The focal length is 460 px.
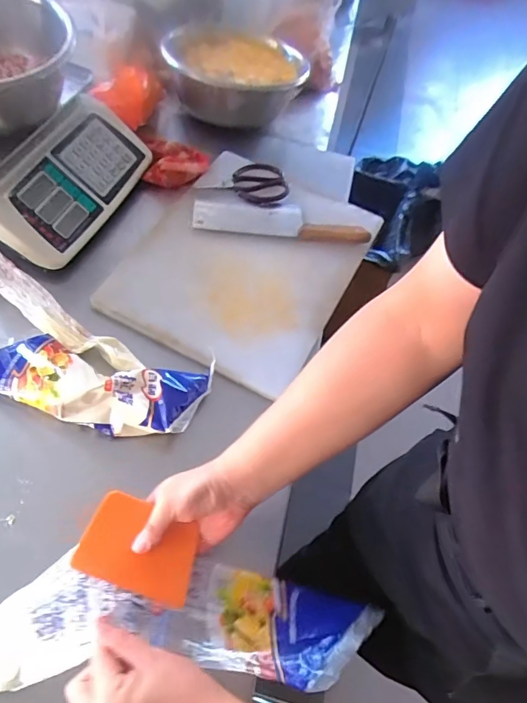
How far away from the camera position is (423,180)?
220.5 centimetres

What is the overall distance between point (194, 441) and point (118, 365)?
0.154 m

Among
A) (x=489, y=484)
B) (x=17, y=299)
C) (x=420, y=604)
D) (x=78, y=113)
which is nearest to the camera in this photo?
(x=489, y=484)

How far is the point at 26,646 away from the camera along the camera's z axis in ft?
1.278

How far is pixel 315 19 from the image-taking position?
1.227 metres

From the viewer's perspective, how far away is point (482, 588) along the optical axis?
13.45 inches

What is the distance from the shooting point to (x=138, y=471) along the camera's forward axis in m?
0.598

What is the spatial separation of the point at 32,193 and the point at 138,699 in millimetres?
712

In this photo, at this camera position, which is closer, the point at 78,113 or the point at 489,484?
the point at 489,484

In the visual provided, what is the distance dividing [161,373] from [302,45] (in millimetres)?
968

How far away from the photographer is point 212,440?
2.132 feet

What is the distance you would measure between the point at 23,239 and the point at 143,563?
524mm

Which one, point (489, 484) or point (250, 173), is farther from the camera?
point (250, 173)

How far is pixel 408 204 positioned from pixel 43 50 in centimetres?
126.5

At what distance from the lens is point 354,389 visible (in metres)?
0.446

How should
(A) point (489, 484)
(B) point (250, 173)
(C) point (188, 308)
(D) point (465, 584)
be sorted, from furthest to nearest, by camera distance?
(B) point (250, 173), (C) point (188, 308), (D) point (465, 584), (A) point (489, 484)

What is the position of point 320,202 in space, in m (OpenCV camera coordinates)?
(0.095, -0.263, 0.945)

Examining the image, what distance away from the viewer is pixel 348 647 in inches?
18.85

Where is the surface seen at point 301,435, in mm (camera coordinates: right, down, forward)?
(34, 88, 455)

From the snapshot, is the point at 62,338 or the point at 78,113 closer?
the point at 62,338

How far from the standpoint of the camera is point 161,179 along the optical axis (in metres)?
0.893

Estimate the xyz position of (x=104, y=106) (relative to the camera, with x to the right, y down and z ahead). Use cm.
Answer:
(-29.7, -43.1, 88.6)

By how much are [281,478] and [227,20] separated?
1.066 m
